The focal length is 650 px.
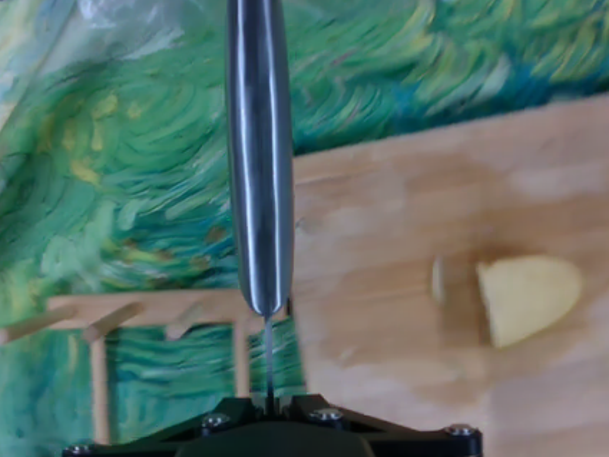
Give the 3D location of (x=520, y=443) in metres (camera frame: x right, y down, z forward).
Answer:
(0.137, 0.136, 0.416)

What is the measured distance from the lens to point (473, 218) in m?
0.409

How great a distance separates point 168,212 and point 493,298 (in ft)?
0.690

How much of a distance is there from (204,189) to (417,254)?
14.3cm

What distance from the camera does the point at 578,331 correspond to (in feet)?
1.352

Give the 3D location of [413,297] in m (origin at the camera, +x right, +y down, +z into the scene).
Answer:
(0.069, 0.043, 0.411)

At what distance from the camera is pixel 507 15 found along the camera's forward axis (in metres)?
0.416

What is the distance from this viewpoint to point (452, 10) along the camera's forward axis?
16.39 inches

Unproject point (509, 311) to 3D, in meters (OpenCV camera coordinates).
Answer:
(0.120, 0.049, 0.387)

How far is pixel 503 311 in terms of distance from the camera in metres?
0.387

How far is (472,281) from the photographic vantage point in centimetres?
41.0

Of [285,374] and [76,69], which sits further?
[285,374]

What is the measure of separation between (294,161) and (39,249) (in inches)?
7.07

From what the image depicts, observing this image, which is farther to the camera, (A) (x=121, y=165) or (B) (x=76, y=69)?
(A) (x=121, y=165)

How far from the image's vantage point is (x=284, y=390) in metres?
0.427

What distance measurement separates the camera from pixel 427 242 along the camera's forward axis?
41.0 cm

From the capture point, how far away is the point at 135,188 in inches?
16.60

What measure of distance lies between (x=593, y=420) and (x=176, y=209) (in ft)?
0.974

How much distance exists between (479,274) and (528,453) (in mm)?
118

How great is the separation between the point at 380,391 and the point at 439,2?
0.250 meters
